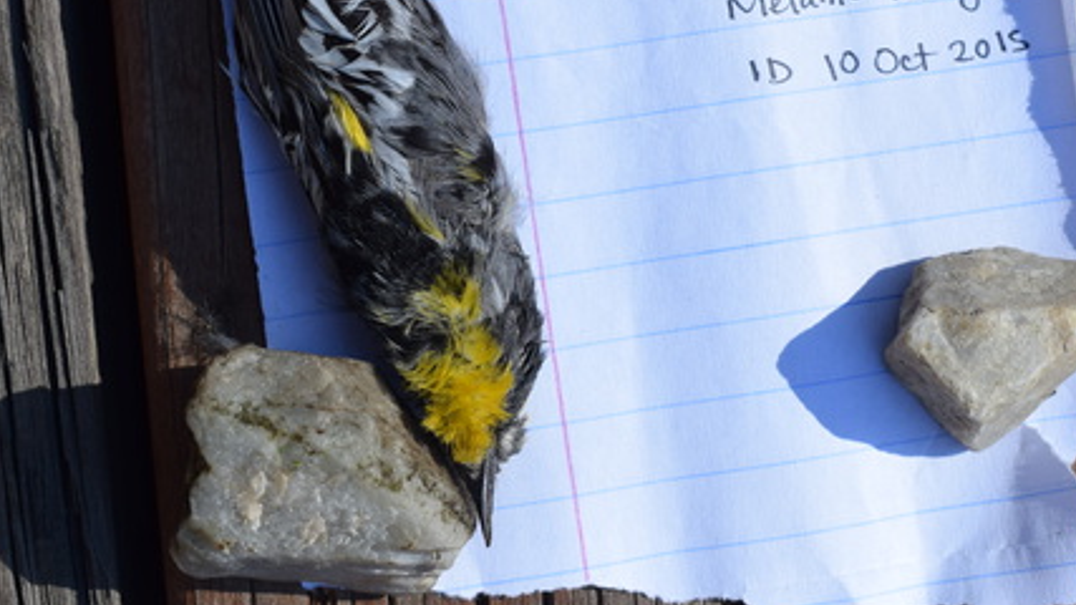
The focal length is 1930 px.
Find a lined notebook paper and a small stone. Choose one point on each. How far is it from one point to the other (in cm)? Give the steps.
Lined notebook paper: pixel (737, 31), depth ≈ 24.8 cm
Small stone: pixel (313, 480), depth ≈ 22.9 cm
Offset across the image ≈ 7.3 cm
Depth offset = 24.8 - 22.9 = 1.9 cm
Total distance = sqrt(offset across the image^2 + depth offset^2) = sqrt(7.3^2 + 1.9^2) = 7.5 cm
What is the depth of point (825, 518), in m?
0.246
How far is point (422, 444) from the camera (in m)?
0.236
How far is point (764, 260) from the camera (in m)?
0.247
